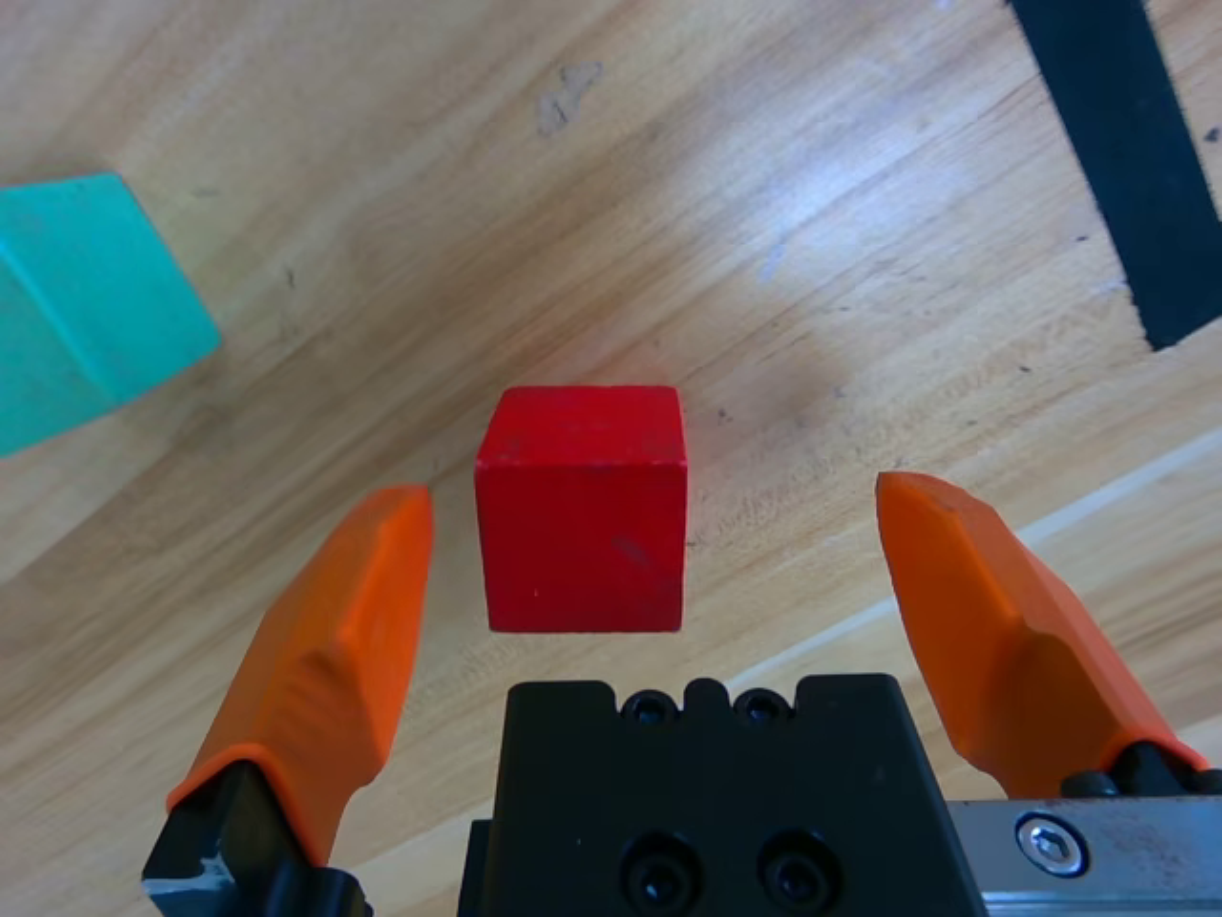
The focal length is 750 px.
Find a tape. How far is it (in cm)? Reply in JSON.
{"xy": [1127, 155], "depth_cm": 14.9}
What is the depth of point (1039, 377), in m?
0.170
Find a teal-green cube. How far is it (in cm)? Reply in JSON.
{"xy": [86, 308], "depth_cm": 13.6}
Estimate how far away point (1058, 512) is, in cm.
18.5
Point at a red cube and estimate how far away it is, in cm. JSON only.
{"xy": [583, 505], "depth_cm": 14.1}
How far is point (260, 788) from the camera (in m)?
0.080
